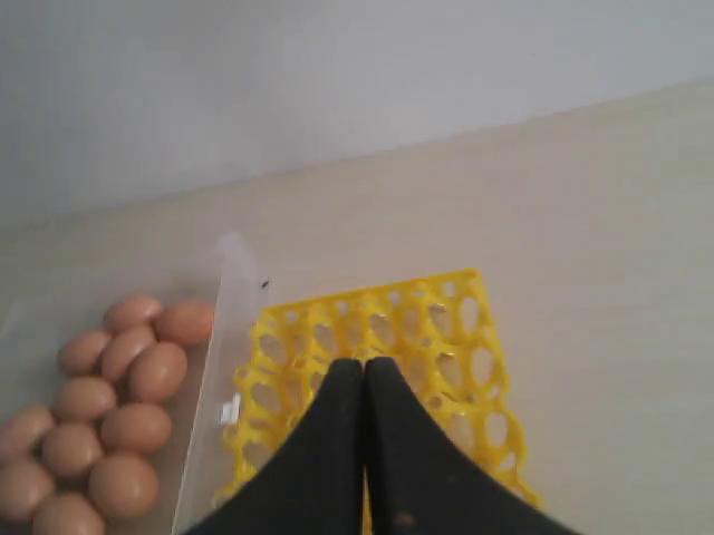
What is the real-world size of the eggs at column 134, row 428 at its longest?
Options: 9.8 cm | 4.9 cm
4.9 cm
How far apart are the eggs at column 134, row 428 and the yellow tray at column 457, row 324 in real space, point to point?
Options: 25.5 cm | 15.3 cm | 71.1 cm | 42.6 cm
25.5 cm
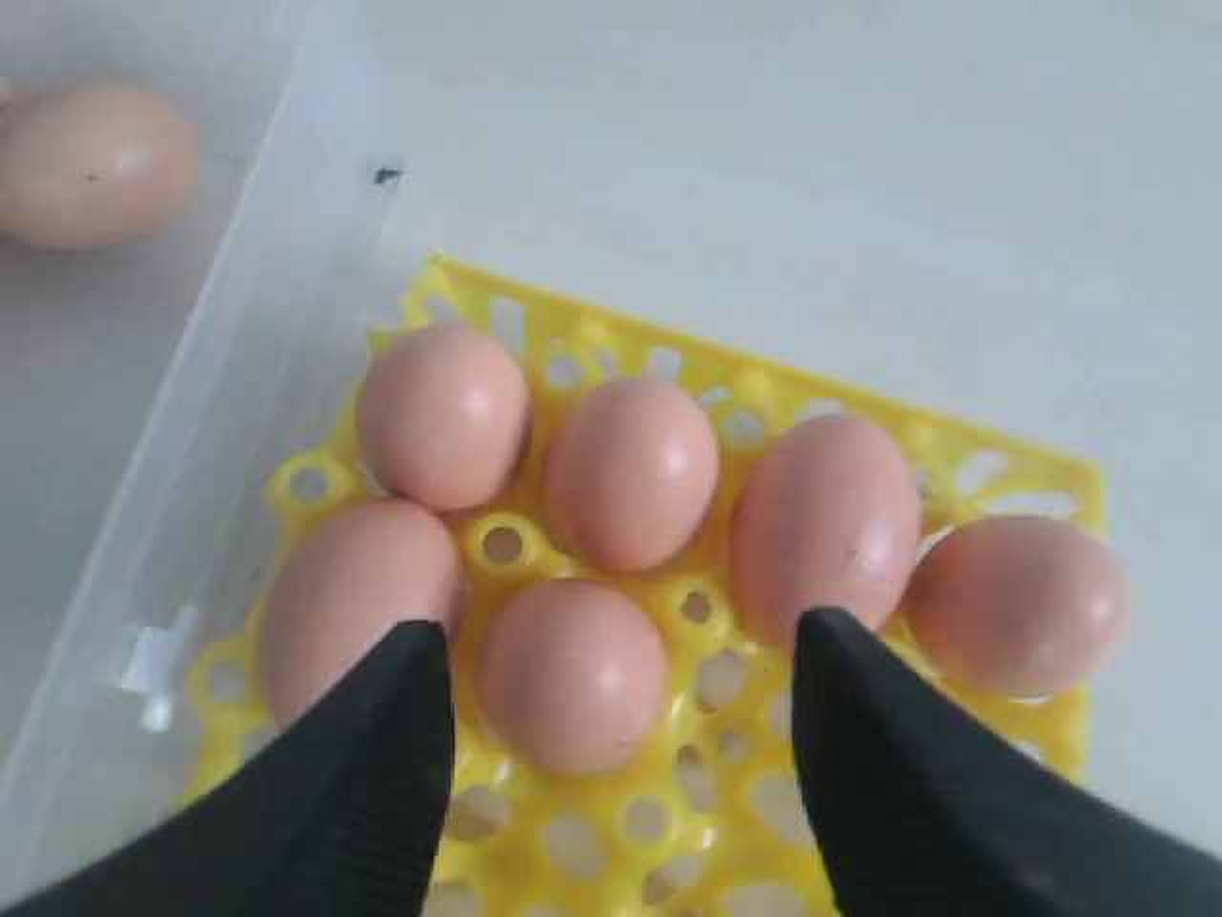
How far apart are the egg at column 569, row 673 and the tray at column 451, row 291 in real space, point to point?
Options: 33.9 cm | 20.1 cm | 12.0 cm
12.0 cm
